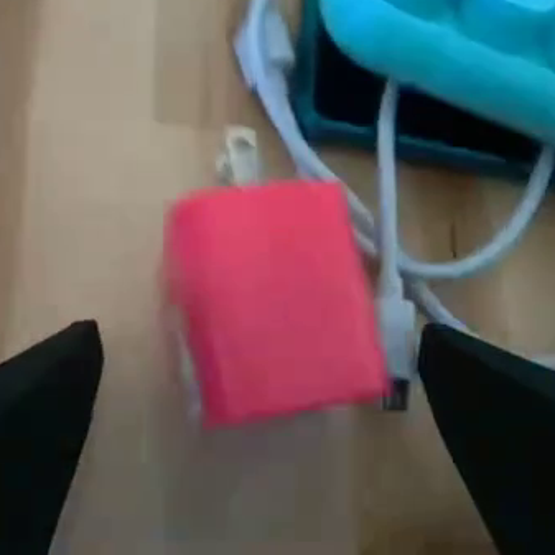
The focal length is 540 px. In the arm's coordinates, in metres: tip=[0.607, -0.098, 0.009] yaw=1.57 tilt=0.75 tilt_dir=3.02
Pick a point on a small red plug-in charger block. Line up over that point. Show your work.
Small red plug-in charger block: pixel (275, 298)
Spot straight below the gripper: (264, 348)
Error right in the picture: about -0.001 m
Error up in the picture: about 0.005 m
Picture right, in the arm's axes = (cos(yaw), sin(yaw)) = (cos(1.57), sin(1.57)) = (0.001, 1.000)
Picture up, in the arm's axes = (-sin(yaw), cos(yaw)) = (-1.000, 0.001)
Move = error right * picture right + error up * picture up = -0.001 * (0.001, 1.000) + 0.005 * (-1.000, 0.001) = (-0.005, -0.001) m
Target = tip + move = (0.607, -0.098) + (-0.005, -0.001) = (0.602, -0.099) m
Length of the move = sqrt((-0.005)^2 + (-0.001)^2) = 0.005 m
Lined up to begin with (within 0.02 m)? 0.005 < 0.02, so yes
